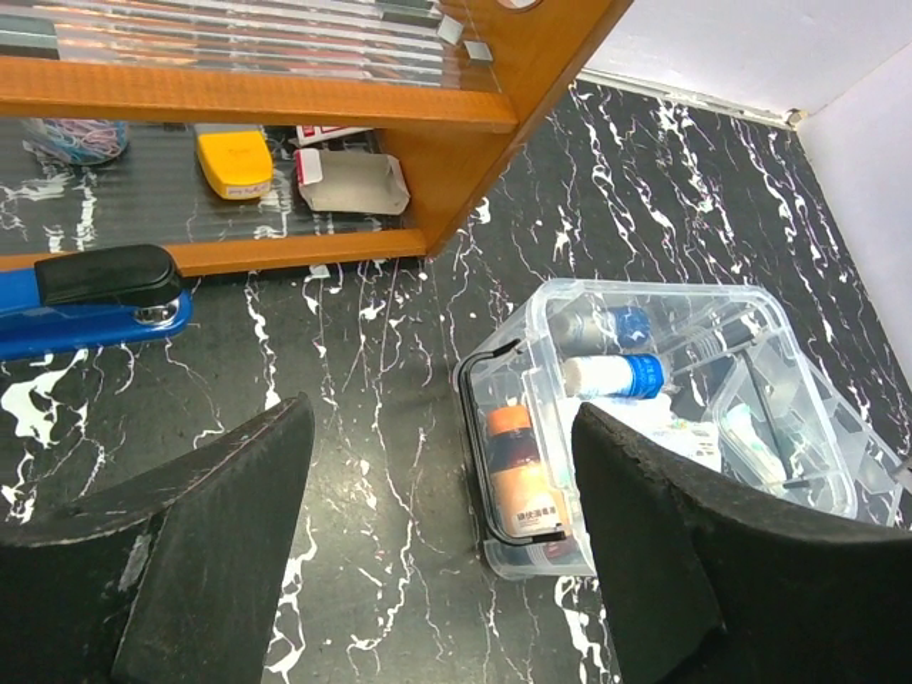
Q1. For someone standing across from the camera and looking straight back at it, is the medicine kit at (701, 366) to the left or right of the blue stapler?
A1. left

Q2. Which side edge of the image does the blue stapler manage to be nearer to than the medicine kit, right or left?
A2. left

